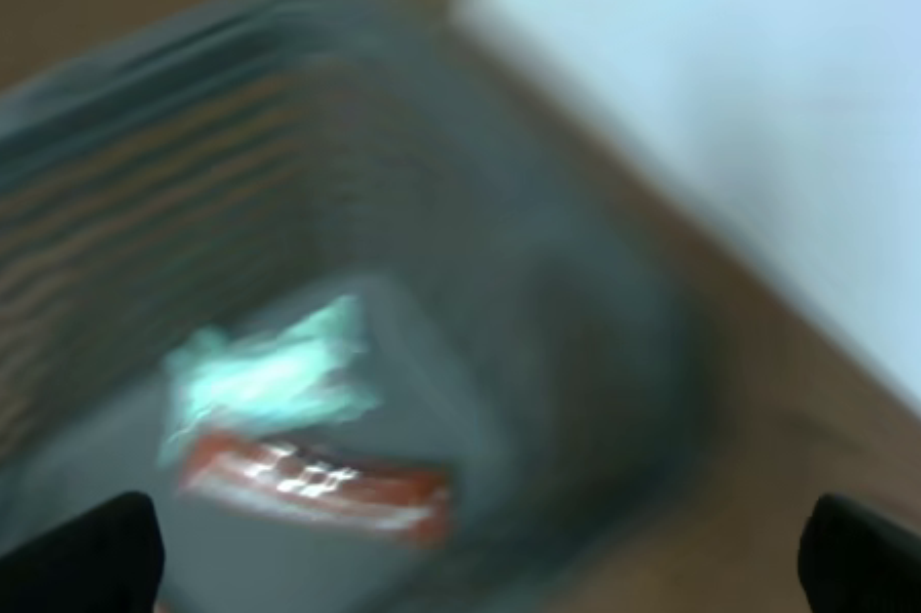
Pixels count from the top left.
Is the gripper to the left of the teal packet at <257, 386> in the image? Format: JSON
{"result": false}
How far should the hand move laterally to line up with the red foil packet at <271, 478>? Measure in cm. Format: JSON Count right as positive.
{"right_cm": -14}
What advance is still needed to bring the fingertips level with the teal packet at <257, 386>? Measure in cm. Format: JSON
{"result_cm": 32}
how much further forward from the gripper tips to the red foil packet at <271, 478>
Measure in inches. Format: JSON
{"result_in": 11}
